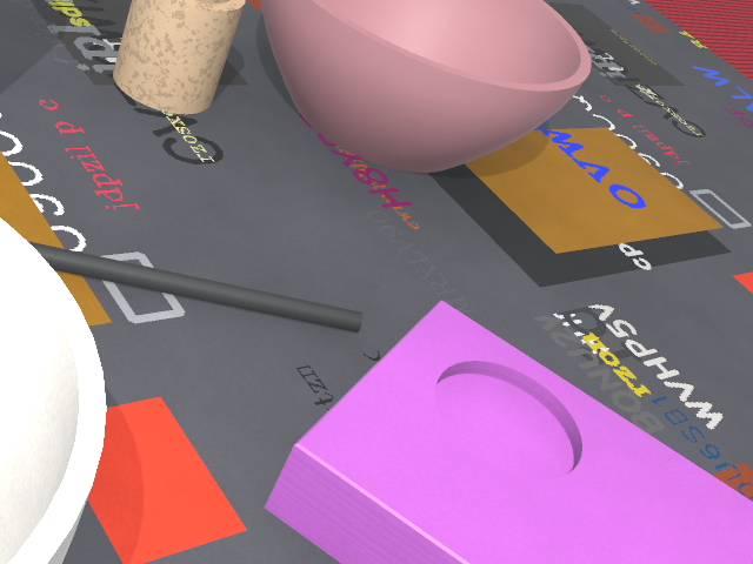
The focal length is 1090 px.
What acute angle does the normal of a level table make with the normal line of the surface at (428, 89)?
76 degrees
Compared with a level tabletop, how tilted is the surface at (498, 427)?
0 degrees
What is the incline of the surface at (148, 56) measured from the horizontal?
90 degrees
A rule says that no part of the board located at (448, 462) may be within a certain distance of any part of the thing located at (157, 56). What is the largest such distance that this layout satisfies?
4 inches
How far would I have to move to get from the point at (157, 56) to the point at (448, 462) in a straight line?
6 inches
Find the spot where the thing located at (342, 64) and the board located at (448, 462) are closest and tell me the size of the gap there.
3 inches
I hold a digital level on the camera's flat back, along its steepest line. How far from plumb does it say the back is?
33 degrees
